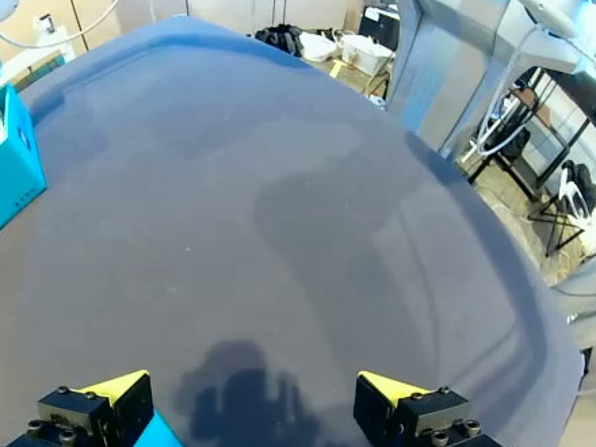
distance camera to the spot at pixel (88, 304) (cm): 28.2
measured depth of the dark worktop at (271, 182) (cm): 42.0
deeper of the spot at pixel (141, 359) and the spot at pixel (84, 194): spot at pixel (84, 194)
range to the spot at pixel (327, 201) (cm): 41.7
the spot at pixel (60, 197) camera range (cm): 35.8
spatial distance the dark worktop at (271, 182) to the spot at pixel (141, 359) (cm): 29.9
